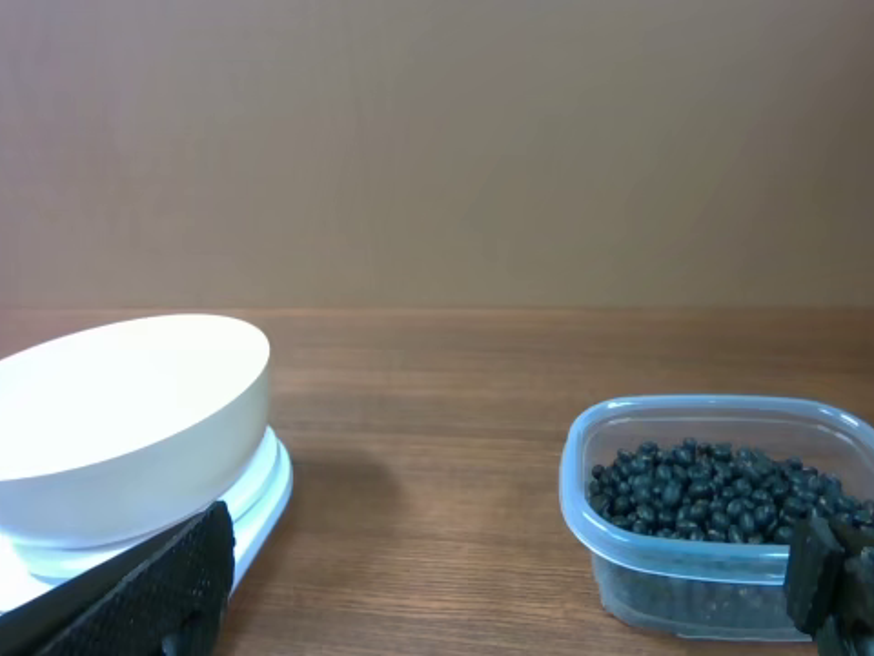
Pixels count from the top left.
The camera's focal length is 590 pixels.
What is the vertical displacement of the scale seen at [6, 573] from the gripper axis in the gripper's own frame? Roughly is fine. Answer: 17cm down
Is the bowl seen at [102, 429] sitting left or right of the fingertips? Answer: left
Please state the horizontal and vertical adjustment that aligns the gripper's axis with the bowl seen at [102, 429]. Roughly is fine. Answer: 27cm left, 14cm down
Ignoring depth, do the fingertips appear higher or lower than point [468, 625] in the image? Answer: higher
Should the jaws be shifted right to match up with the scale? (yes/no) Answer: no
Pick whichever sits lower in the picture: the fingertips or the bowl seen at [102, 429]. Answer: the fingertips
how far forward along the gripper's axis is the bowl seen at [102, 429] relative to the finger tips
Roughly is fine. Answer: 24cm
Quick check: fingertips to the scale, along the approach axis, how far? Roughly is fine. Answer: 15cm
